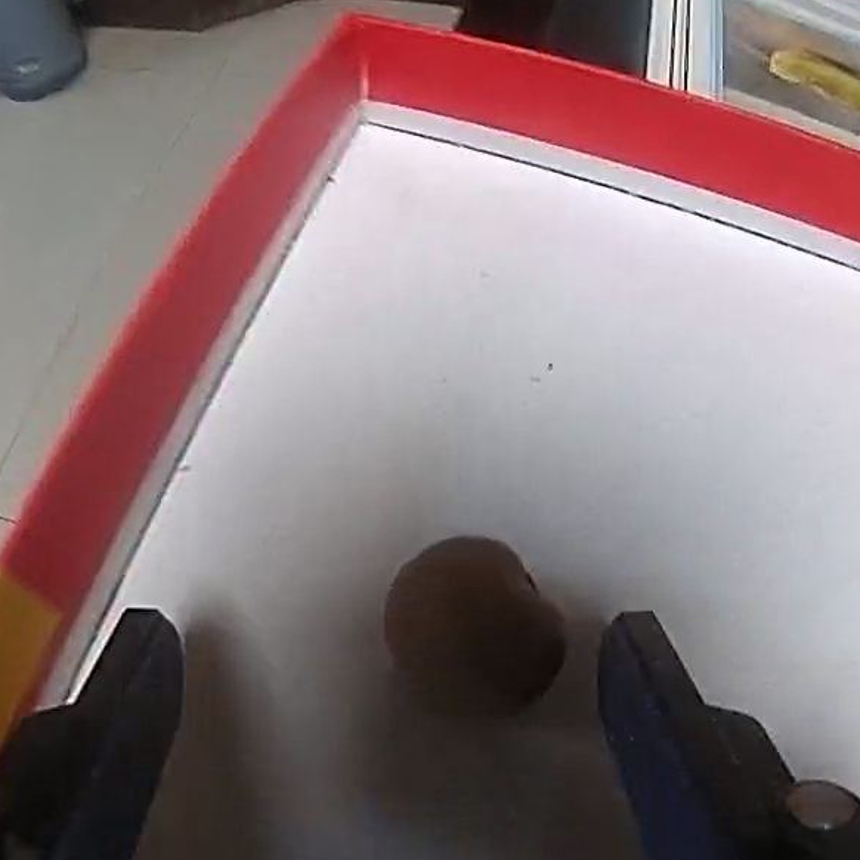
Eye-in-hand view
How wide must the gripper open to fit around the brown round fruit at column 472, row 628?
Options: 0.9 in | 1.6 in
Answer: 0.9 in
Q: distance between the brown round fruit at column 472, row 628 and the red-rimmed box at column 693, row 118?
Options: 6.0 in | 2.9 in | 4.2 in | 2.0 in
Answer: 4.2 in
